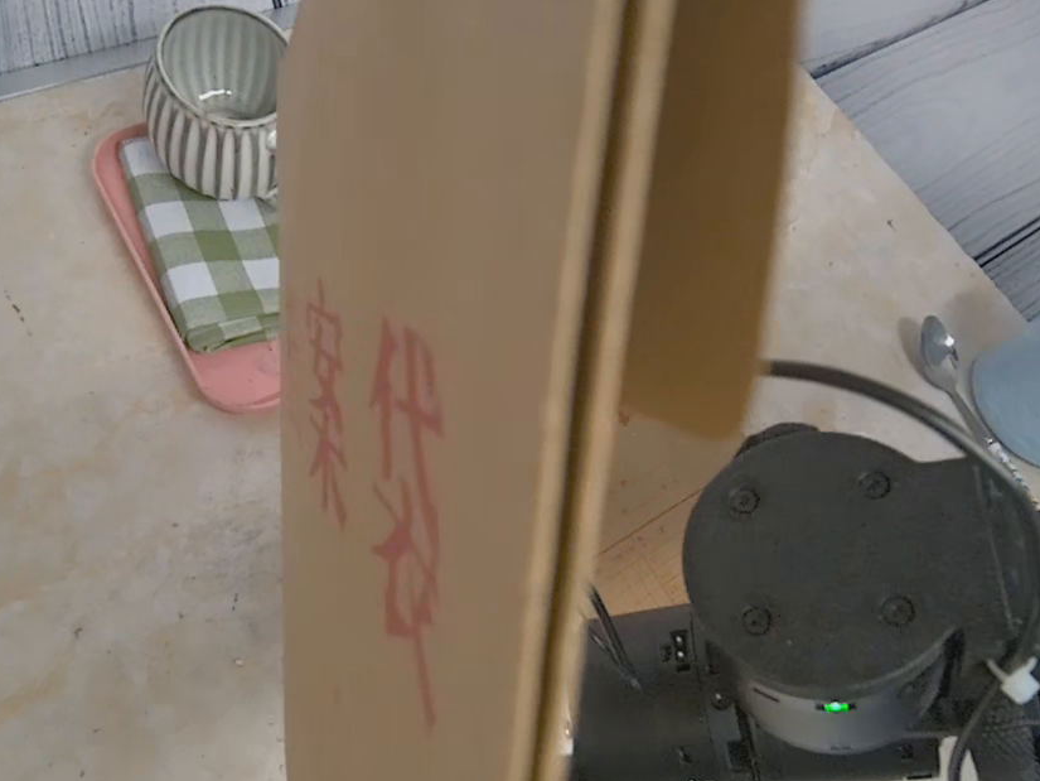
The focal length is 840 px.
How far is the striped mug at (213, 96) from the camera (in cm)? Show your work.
Actual span ≈ 10.9 cm
Opposite edges: (207, 193), (219, 6)
Span in the image = sqrt((219 - 207)^2 + (193 - 6)^2) = 187 px
Depth = focal length * actual span / span in the image = 840 * 10.9 / 187 = 49.0 cm
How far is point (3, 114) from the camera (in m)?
0.563
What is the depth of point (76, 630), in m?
0.434
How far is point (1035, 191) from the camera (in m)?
0.698
